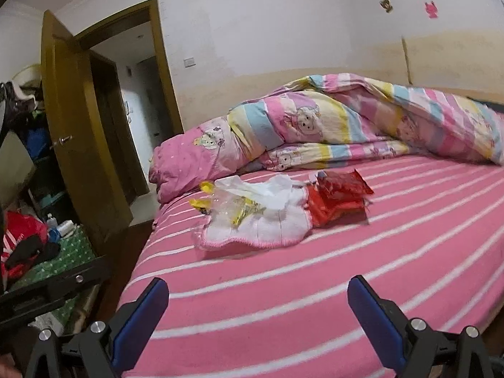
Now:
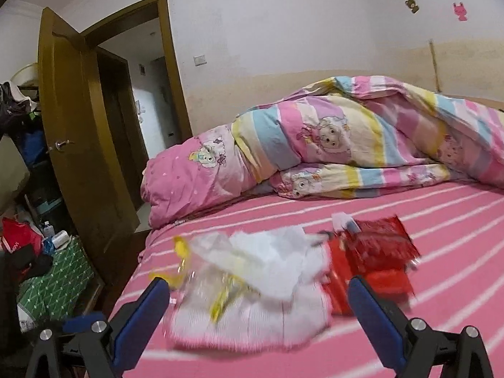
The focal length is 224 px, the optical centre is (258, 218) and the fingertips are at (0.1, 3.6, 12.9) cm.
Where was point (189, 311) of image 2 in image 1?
[216, 226]
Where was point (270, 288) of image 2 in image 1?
[270, 205]
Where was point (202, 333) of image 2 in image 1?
[227, 236]
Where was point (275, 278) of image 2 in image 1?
[272, 201]
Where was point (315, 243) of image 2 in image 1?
[297, 186]
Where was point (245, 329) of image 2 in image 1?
[256, 234]
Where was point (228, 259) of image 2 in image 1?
[240, 192]
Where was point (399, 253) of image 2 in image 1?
[356, 189]
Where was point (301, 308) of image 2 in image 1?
[291, 218]
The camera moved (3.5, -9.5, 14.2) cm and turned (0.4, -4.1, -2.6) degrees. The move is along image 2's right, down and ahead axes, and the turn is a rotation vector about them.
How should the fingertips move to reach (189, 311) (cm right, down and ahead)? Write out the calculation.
In image 1: (216, 226)
Lens distortion: too large to triangulate
Depth ≈ 23.9 cm
Right of the camera ≈ -8.1 cm
Down from the camera ≈ 10.9 cm
Offset = (right, down, depth) - fingertips = (-8.1, 10.9, 23.9) - (0.1, 3.6, 12.9) = (-8.2, 7.3, 11.0) cm
If I closed now, would that point be between the fingertips? no
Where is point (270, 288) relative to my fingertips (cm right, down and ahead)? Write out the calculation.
In image 1: (270, 205)
Lens distortion: small
Corrected for the turn = (270, 205) rotated by (-0.4, 4.1, 2.6) degrees = (287, 207)
Parallax in y = 207 - 288 = -81 px
Pixels from centre = 207 - 218 = -11 px
Depth = (focal length · move down - pixels from centre · move ahead) / parallax = (224 · (-9.5) - (-11) · 14.2) / (-81) = (-2128 - (-156.2)) / (-81) = -1971.8 / (-81) = 24.3 cm
Right of the camera ≈ 1.4 cm
Down from the camera ≈ 7.8 cm
Offset = (right, down, depth) - fingertips = (1.4, 7.8, 24.3) - (0.1, 3.6, 12.9) = (1.3, 4.2, 11.4) cm
If I closed now, would that point be between the fingertips? no
